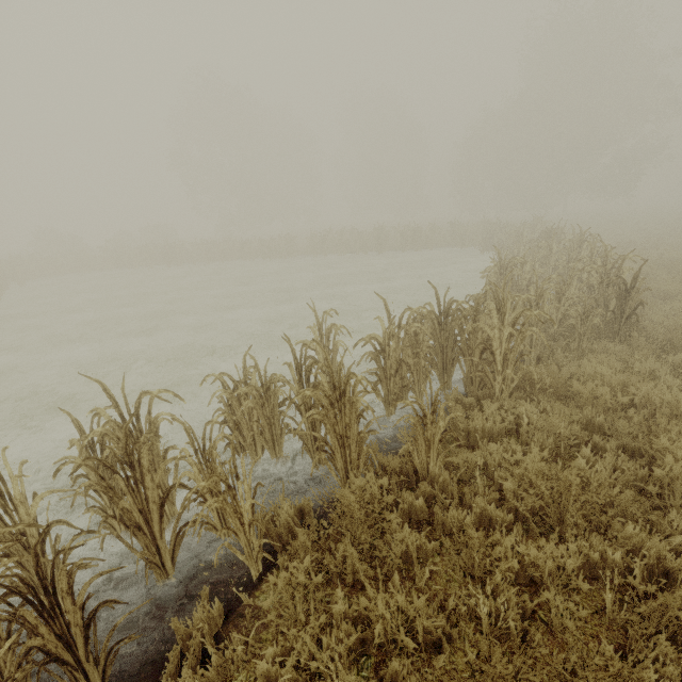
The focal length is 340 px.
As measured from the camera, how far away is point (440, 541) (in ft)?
11.3

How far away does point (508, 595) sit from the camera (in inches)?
105

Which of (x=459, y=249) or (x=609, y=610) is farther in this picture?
(x=459, y=249)

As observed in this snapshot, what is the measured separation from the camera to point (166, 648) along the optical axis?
2799 mm

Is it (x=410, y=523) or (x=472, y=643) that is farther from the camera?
(x=410, y=523)

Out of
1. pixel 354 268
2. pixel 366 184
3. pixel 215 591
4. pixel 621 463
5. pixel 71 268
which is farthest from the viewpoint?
pixel 366 184

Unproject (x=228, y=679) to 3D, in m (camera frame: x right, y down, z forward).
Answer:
(-0.84, 2.53, 2.55)

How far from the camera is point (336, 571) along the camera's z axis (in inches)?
119

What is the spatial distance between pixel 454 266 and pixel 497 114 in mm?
28164

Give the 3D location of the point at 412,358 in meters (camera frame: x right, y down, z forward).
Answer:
(1.20, 0.29, 5.70)

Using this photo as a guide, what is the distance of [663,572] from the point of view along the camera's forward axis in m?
2.87

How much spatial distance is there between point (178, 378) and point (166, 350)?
102 inches

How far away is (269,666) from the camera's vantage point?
2461 mm

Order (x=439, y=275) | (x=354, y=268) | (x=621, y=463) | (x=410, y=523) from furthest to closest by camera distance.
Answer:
(x=354, y=268)
(x=439, y=275)
(x=621, y=463)
(x=410, y=523)

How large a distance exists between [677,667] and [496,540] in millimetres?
1208

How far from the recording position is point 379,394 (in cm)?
546

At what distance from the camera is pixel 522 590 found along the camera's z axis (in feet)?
9.75

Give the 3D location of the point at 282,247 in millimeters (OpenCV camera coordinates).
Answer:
(-4311, -6921, 25312)

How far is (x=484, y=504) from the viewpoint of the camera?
353 centimetres

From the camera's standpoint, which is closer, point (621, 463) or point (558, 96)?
point (621, 463)
